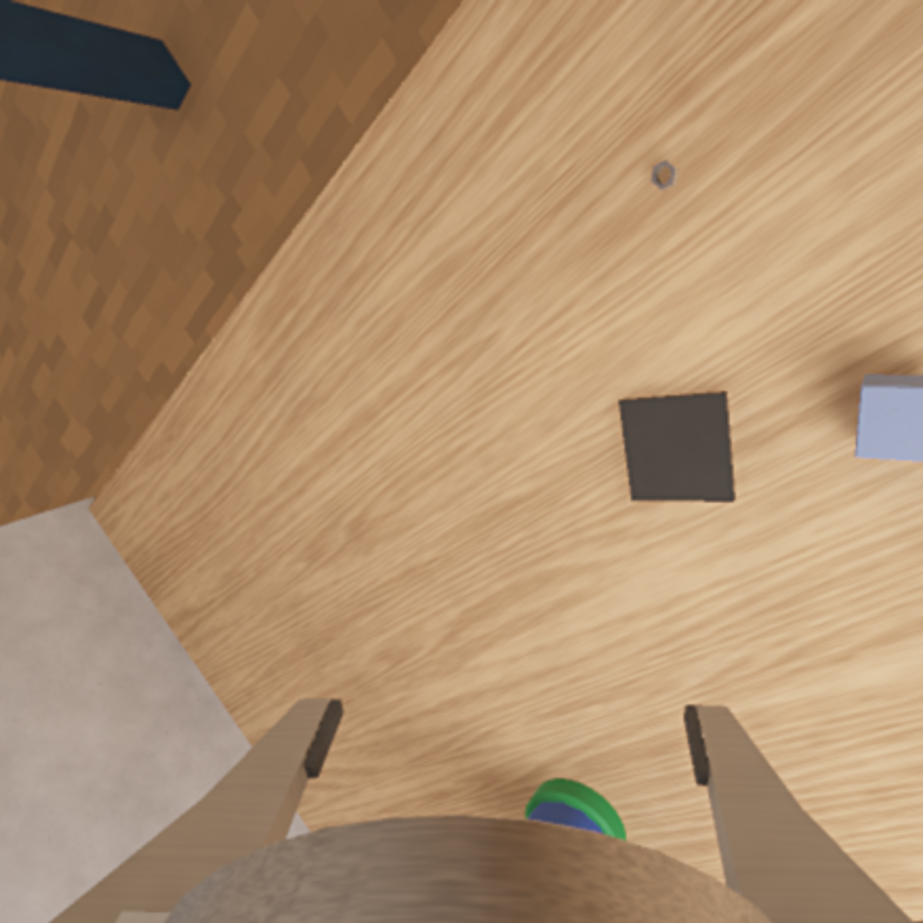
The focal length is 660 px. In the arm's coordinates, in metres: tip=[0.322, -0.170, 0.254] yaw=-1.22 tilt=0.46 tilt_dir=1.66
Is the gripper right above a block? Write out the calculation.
Block: at (894, 417)
Going straight down, the gripper lands at: (774, 399)
Error right in the picture ≈ 0.062 m
Error up in the picture ≈ 0.005 m, ignoring height (the point only appears below the landing spot because of the viewpoint)
Picture right, in the arm's axes = (cos(yaw), sin(yaw)) = (cos(-1.22), sin(-1.22)) = (0.344, -0.939)
Picture up, in the arm's axes = (-sin(yaw), cos(yaw)) = (0.939, 0.344)
Move = error right · picture right + error up · picture up = 0.062 · (0.344, -0.939) + 0.005 · (0.939, 0.344) = (0.026, -0.056) m
New position = tip + move = (0.322, -0.170) + (0.026, -0.056) = (0.348, -0.226) m
Distance to move = √(0.026² + (-0.056)²) = 0.062 m
Lined up (within 0.02 m)? 0.062 ≥ 0.02, so no
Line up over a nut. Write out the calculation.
Nut: at (657, 175)
Going straight down, the gripper lands at: (774, 399)
Error right in the picture ≈ -0.077 m
Error up in the picture ≈ 0.118 m
Picture right, in the arm's axes = (cos(yaw), sin(yaw)) = (cos(-1.22), sin(-1.22)) = (0.344, -0.939)
Picture up, in the arm's axes = (-sin(yaw), cos(yaw)) = (0.939, 0.344)
Move = error right · picture right + error up · picture up = -0.077 · (0.344, -0.939) + 0.118 · (0.939, 0.344) = (0.084, 0.113) m
New position = tip + move = (0.322, -0.170) + (0.084, 0.113) = (0.406, -0.057) m
Distance to move = √(0.084² + 0.113²) = 0.141 m
Lined up before moving (within 0.02 m)? 0.141 ≥ 0.02, so no
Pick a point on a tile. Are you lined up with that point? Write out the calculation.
Tile: at (678, 448)
Going straight down, the gripper lands at: (774, 399)
Error right in the picture ≈ -0.053 m
Error up in the picture ≈ -0.036 m
Picture right, in the arm's axes = (cos(yaw), sin(yaw)) = (cos(-1.22), sin(-1.22)) = (0.344, -0.939)
Picture up, in the arm's axes = (-sin(yaw), cos(yaw)) = (0.939, 0.344)
Move = error right · picture right + error up · picture up = -0.053 · (0.344, -0.939) + (-0.036) · (0.939, 0.344) = (-0.052, 0.037) m
New position = tip + move = (0.322, -0.170) + (-0.052, 0.037) = (0.270, -0.133) m
Distance to move = √((-0.052)² + 0.037²) = 0.064 m
Lined up (within 0.02 m)? 0.064 ≥ 0.02, so no
